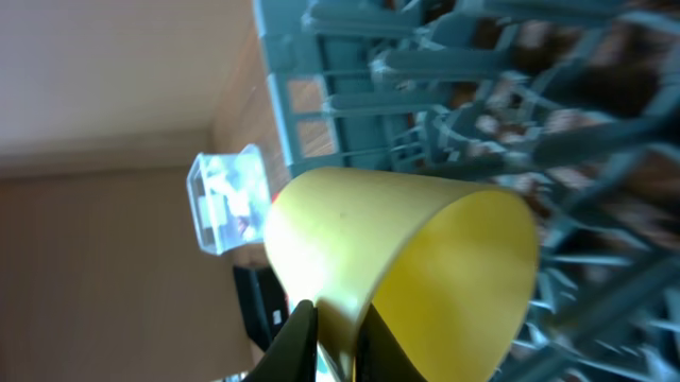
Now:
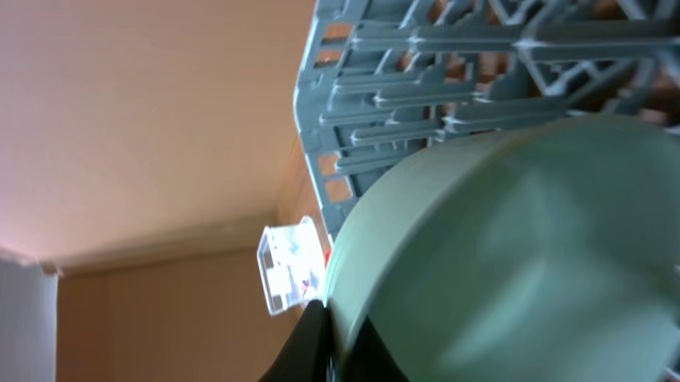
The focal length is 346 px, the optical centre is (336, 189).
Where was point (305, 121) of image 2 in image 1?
[274, 19]
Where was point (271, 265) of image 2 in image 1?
[203, 194]
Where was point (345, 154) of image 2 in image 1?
[331, 84]
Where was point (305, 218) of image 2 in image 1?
[250, 146]
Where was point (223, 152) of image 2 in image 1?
[141, 46]
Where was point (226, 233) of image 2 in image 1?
[149, 148]
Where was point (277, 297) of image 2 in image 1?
[209, 230]
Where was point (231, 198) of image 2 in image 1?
[154, 108]
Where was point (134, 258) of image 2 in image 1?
[23, 168]
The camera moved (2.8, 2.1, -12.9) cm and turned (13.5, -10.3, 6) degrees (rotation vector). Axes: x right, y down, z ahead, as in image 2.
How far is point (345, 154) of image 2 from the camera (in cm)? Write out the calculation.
Same point in image 1: (331, 84)
Lens distortion: small
Corrected for the turn = (331, 84) rotated by (-13.5, 10.3, -6) degrees = (386, 166)
Shift in x = 386 - 345 = 41 px
Pixels from centre = 386 - 336 = 50 px
Depth = (focal length * move right - pixels from centre * move ahead) / shift = (346 * 2.8 - 50 * (-12.9)) / 41 = (968.8 - (-645)) / 41 = 1613.8 / 41 = 39.4 cm
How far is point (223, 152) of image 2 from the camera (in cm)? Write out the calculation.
Same point in image 1: (141, 46)
Lens distortion: small
Corrected for the turn = (141, 46) rotated by (-13.5, 10.3, -6) degrees = (217, 157)
Shift in x = 217 - 223 = -6 px, too small to triangulate
Depth: about 76.4 cm
